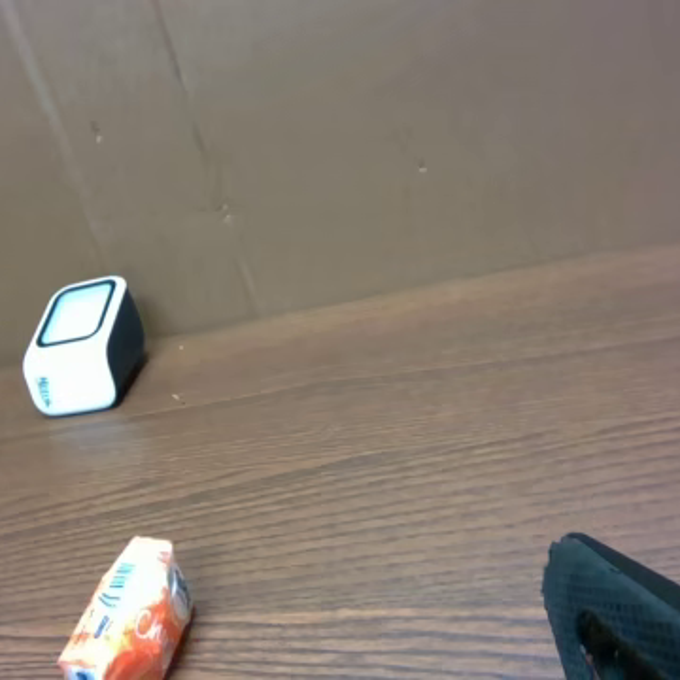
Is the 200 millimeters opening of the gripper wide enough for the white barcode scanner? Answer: Yes
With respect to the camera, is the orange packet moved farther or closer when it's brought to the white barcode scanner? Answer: Farther
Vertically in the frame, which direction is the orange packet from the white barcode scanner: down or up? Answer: Down
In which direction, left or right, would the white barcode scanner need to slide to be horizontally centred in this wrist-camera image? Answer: Right
